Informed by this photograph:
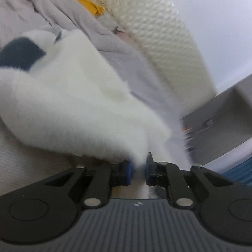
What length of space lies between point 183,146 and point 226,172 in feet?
4.758

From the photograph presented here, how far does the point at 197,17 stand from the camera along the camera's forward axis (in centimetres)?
89.5

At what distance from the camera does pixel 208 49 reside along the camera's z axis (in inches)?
43.64

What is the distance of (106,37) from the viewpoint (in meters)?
0.610

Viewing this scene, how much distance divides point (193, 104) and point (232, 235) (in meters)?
1.528

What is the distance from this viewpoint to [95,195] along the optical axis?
0.068 metres

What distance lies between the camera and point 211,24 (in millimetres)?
932

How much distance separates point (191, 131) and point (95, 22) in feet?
5.157

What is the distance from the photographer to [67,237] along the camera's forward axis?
42 millimetres

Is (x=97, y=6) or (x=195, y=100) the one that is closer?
(x=97, y=6)

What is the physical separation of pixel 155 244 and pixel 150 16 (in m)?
1.080

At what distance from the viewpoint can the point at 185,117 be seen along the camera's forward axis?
1.569 metres

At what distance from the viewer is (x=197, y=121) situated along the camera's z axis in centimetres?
164.8

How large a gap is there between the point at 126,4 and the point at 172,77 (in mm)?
661

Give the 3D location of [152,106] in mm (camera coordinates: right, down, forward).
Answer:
(145, -106, 867)

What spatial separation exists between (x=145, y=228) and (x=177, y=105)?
1.419m

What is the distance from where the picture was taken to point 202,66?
1.133m

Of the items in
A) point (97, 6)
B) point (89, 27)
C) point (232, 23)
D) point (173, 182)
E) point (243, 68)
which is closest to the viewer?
point (173, 182)

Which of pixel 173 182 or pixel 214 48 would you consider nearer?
pixel 173 182

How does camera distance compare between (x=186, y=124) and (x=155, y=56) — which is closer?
(x=155, y=56)

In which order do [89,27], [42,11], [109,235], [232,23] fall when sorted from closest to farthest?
[109,235], [42,11], [89,27], [232,23]

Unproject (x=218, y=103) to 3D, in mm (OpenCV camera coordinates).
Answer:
(1003, -243, 1488)

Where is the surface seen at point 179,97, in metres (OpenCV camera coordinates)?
(0.476, -0.249, 1.321)
